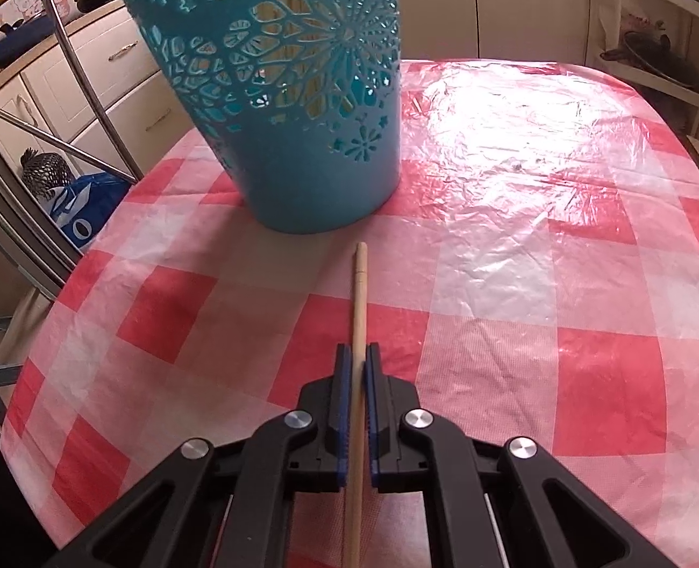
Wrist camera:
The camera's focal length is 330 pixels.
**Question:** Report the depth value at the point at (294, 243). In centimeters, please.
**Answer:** Around 17.6 cm.

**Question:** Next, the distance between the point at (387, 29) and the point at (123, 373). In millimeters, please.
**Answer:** That's roughly 218 mm.

